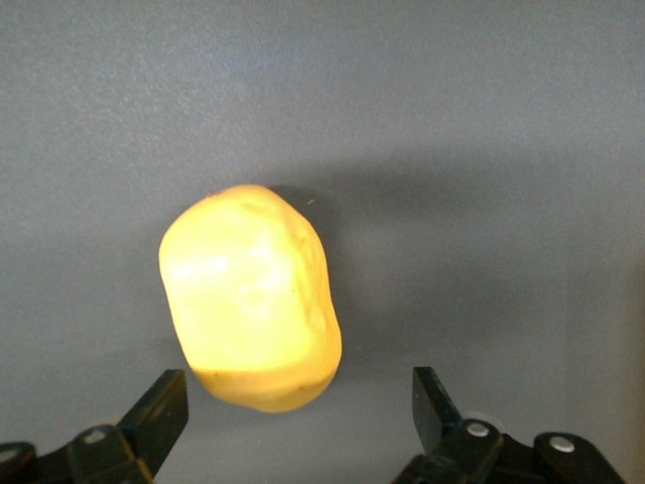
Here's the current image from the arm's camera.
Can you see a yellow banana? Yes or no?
no
What's the camera's distance to pixel (41, 220), in centimetres? No need to be exact. Number only.
17
Which is the more faraway one, the potato at (252, 297) or pixel (596, 435)? If it isn't there, say absent.
pixel (596, 435)
Please compare pixel (202, 307) and pixel (403, 431) and say which is nearer to the camera.
pixel (202, 307)
